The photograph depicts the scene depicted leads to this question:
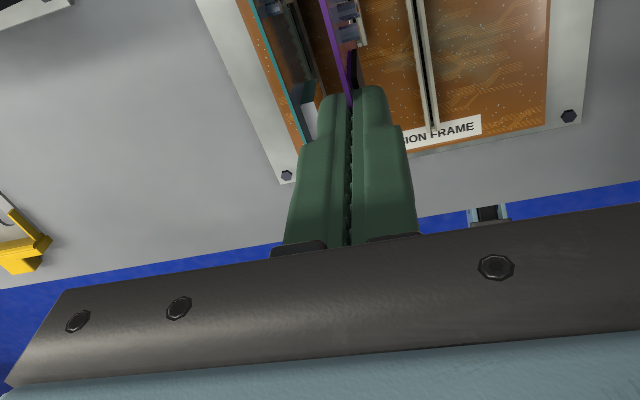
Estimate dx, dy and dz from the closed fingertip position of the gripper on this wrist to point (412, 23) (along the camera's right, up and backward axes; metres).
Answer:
(0.035, 0.062, -0.068)

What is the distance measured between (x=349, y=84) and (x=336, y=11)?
0.025 metres

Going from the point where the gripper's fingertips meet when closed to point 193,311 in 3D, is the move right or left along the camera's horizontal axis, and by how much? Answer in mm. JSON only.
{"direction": "left", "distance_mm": 34}

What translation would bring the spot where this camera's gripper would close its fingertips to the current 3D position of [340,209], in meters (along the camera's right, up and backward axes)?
(-0.008, -0.033, 0.052)

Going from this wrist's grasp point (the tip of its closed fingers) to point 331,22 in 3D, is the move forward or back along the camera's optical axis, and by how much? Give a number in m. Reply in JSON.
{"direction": "back", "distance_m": 0.028}

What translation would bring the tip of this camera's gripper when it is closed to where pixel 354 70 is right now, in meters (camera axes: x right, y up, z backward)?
(-0.001, 0.015, 0.003)

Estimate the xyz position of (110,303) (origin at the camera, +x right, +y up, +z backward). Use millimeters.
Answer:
(-38, -19, -75)

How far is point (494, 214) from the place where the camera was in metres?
0.694

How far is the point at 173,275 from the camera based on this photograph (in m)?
0.076

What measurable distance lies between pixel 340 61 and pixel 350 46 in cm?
3.9

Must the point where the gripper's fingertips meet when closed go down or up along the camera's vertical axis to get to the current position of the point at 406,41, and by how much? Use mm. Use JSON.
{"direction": "up", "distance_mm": 59}

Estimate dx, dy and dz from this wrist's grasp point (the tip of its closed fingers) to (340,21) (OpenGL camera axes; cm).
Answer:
(-0.6, 3.1, 0.6)

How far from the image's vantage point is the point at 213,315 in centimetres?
6.6

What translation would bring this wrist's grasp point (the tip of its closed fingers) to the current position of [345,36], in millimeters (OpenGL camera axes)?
(-5, 22, 15)

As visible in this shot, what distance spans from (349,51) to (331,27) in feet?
0.115

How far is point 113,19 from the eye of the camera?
246 millimetres

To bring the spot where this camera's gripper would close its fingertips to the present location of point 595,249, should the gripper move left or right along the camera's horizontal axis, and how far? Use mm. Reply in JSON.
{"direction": "right", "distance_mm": 24}

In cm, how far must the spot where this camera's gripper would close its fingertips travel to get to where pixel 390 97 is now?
11.6

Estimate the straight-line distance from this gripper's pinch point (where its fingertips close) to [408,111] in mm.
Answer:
123

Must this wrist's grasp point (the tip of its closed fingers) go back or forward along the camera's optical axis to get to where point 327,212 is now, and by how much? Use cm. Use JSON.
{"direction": "back", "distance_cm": 5.3}
